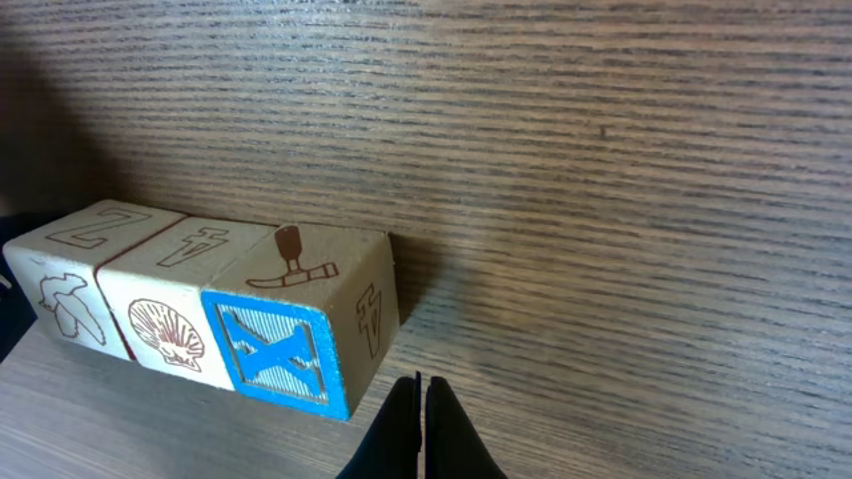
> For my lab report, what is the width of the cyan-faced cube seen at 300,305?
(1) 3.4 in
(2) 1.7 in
2
